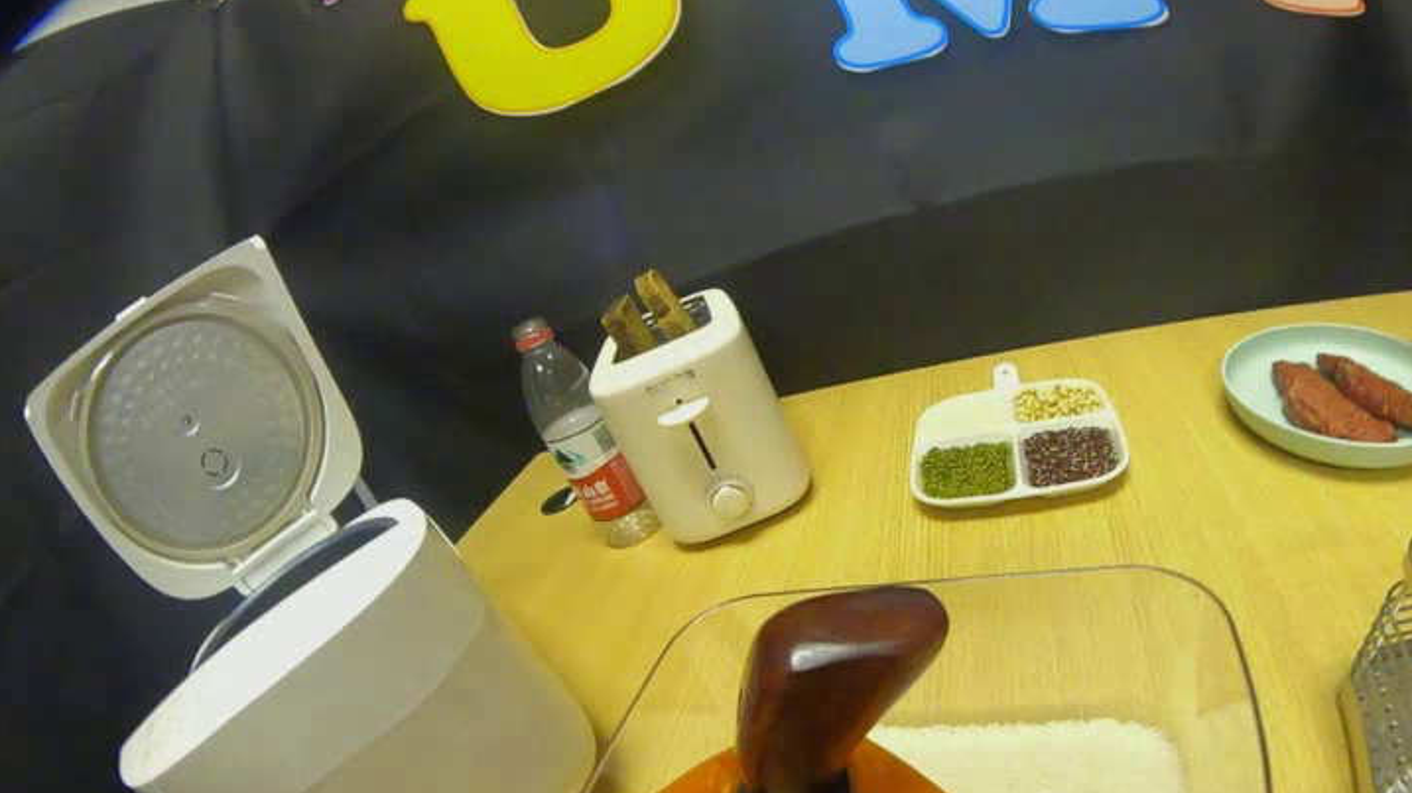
the white toaster at (x=682, y=396) measured width (millimetres): 119
camera range to the pale plate at (x=1286, y=343) (millimetres): 389
the white toaster at (x=682, y=396) ↔ the pale plate at (x=1286, y=343) distance (millimetres): 483
